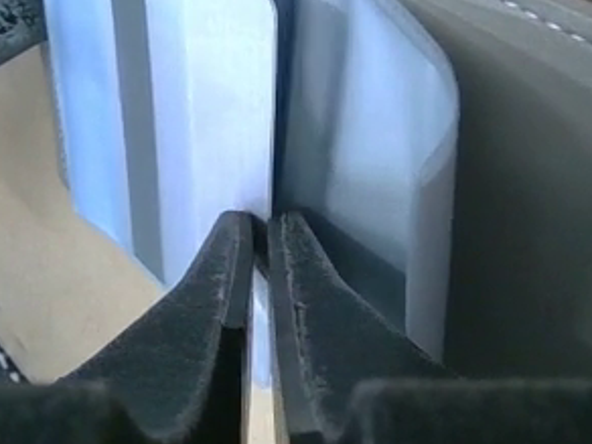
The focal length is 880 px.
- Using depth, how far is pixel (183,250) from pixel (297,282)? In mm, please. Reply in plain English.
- From pixel (183,250) to pixel (297,282) it is 68 millimetres.
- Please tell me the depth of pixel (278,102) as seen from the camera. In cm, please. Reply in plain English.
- The distance from the camera to pixel (278,102) is 14 centimetres.
